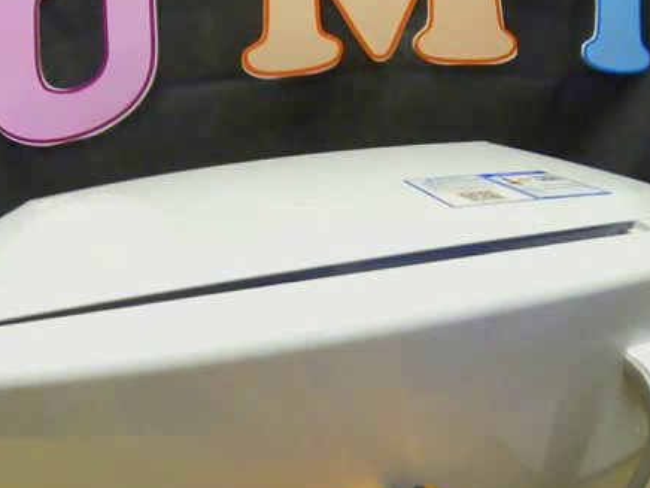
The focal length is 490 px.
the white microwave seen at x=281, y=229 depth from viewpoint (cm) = 16.9
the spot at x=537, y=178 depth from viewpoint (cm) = 22.5
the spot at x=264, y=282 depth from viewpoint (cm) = 13.0
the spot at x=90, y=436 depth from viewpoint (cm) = 10.3
